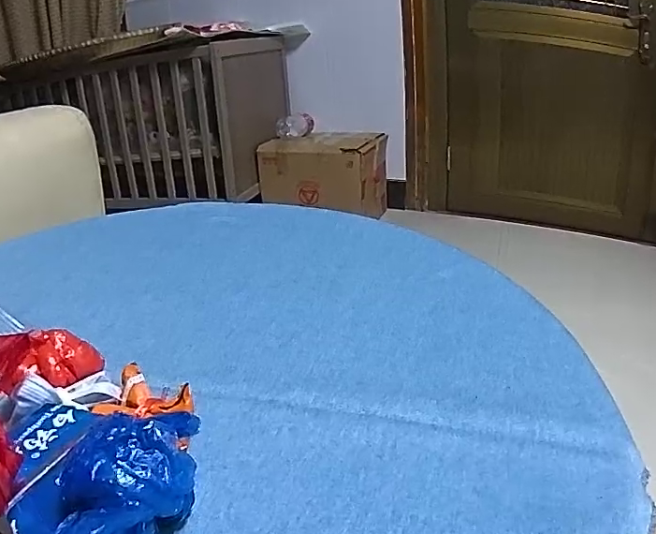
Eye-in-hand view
### Which lies at the greater depth: point x=533, y=483 or point x=586, y=322?
Options: point x=586, y=322 | point x=533, y=483
point x=586, y=322

### Calculate the distance from point x=244, y=96 to point x=270, y=482.
Options: 14.2 feet | 7.0 feet | 20.1 feet | 9.9 feet
7.0 feet

### Is point x=230, y=200 less than 10 feet out from the lens?
Options: No | Yes
Yes

### What's the camera's distance to point x=244, y=96?
Options: 5.2 feet | 7.4 feet
7.4 feet

### Report the depth value at point x=269, y=200.
Options: 49.3 feet | 26.8 feet | 7.9 feet | 14.6 feet
7.9 feet

### Is point x=359, y=1 in front of point x=270, y=482, as seen from the camera?
Options: No | Yes
No

### Say how far point x=269, y=200 is from point x=359, y=1.
Options: 5.0 feet | 3.3 feet
3.3 feet

### How far is it from point x=533, y=483 over to point x=230, y=200?
Options: 25.8 feet | 6.7 feet | 16.5 feet | 10.5 feet
6.7 feet

